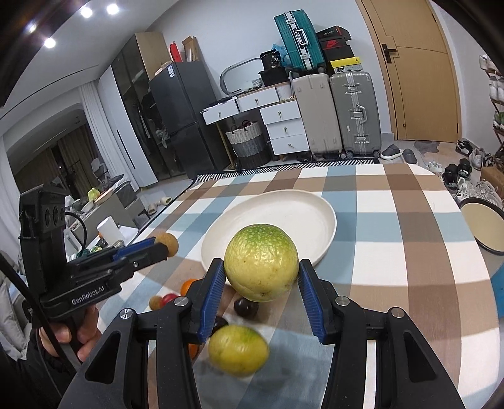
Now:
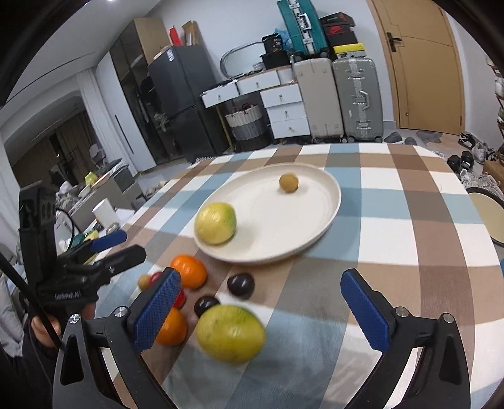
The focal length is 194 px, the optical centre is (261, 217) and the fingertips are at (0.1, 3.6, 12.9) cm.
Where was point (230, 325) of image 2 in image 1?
[238, 343]
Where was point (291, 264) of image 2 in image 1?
[290, 287]
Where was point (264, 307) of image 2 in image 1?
[267, 326]
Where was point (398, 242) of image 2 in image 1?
[390, 264]
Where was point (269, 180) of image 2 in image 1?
[270, 205]
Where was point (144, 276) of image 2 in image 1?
[154, 297]
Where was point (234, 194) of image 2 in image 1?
[238, 219]
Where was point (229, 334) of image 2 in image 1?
[238, 350]
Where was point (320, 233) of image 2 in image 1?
[318, 259]
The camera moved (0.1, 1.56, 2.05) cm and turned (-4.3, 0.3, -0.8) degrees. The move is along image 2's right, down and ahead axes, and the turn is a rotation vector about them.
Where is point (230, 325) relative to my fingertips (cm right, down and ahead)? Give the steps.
In image 1: (238, 343)
Lens distortion: too large to triangulate
Estimated depth ≈ 11.0 cm
Right of the camera ≈ -2.0 cm
Down from the camera ≈ 7.0 cm
Offset = (right, down, depth) − fingertips = (-2.0, 7.0, 11.0) − (0.1, 3.6, 12.9) = (-2.1, 3.4, -1.9) cm
Between the fingers? no
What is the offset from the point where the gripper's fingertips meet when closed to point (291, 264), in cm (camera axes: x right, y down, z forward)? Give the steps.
In image 1: (290, 287)
Lens distortion: small
Corrected for the turn = (290, 287) rotated by (4.3, -0.3, 0.8) degrees = (287, 271)
Disparity in y = 271 − 264 = 7 px, too small to triangulate
Estimated depth ≈ 19.1 cm
Right of the camera = (x − centre x) × depth ÷ focal length = (291 − 261) × 19.1 ÷ 194 = 3.0 cm
Down from the camera = (y − centre y) × depth ÷ focal length = (264 − 217) × 19.1 ÷ 194 = 4.6 cm
Offset = (right, down, depth) − fingertips = (3.0, 4.6, 19.1) − (0.1, 3.6, 12.9) = (2.9, 1.0, 6.2) cm
Between the fingers? no
